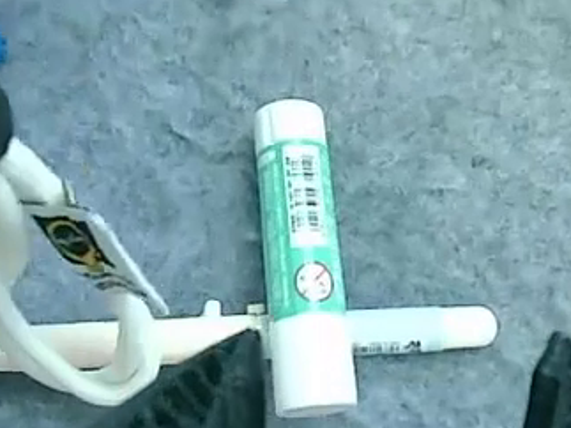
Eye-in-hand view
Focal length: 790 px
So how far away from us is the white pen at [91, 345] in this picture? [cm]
20.6 centimeters
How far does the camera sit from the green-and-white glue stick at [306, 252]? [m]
0.198 meters
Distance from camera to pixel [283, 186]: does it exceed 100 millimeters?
Yep
